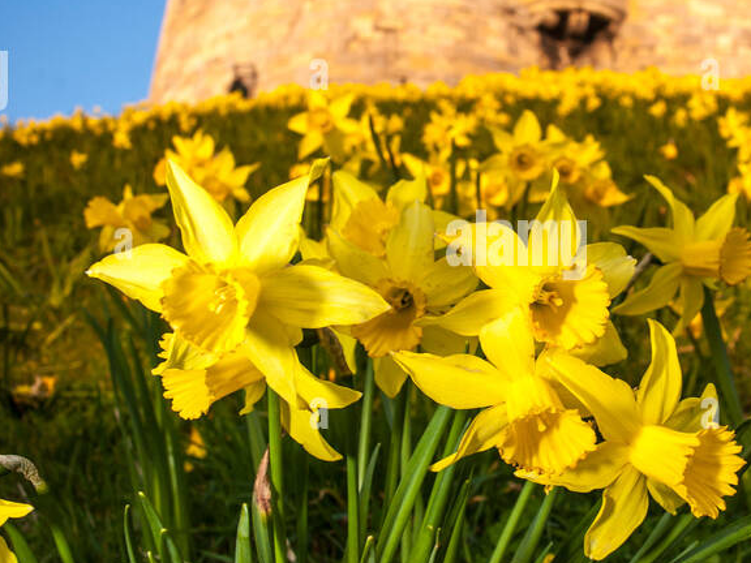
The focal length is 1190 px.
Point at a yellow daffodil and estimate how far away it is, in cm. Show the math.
Position in the image: (240, 303)
Edge pixels: (168, 162), (331, 455)
Span in the image = √((331 − 168)² + (455 − 162)²) = 335 px
Actual span ≈ 8.6 cm
Depth = focal length × actual span / span in the image = 1190 × 8.6 / 335 = 30.5 cm
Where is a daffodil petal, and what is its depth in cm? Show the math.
Position in the image: (318, 297)
Edge pixels: (261, 291), (385, 305)
Span in the image = √((385 − 261)² + (305 − 291)²) = 125 px
Actual span ≈ 3.2 cm
Depth = focal length × actual span / span in the image = 1190 × 3.2 / 125 = 30.5 cm
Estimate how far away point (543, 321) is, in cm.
30.9
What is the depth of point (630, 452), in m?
0.313
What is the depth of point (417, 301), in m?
0.325
